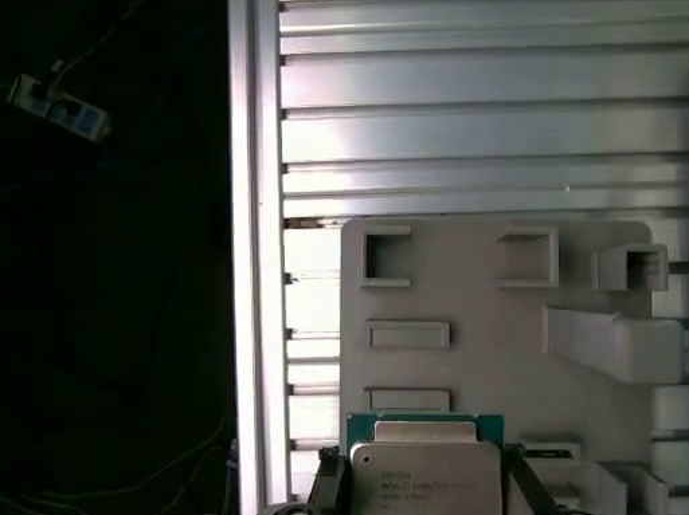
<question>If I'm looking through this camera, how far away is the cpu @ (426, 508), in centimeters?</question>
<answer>14.3 cm</answer>
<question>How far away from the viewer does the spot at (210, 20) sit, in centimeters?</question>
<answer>125.1 cm</answer>
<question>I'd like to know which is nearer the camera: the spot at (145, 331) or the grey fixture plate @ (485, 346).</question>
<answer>The grey fixture plate @ (485, 346)</answer>
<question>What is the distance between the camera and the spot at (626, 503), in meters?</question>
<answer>0.314 m</answer>
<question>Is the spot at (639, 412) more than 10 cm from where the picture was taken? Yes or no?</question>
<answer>Yes</answer>
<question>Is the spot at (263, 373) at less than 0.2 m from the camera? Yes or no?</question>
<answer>No</answer>
